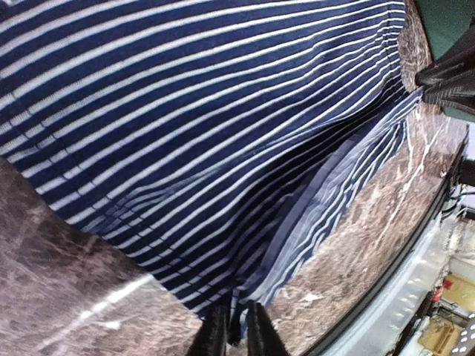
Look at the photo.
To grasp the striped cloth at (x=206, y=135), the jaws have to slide left.
